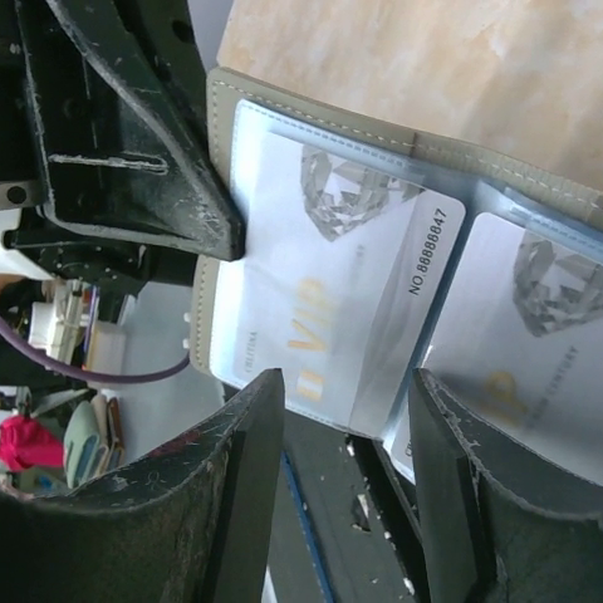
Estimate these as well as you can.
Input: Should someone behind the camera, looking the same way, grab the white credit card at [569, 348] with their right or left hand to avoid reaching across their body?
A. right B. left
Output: A
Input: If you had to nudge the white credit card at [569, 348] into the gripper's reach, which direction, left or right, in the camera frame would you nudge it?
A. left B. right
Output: A
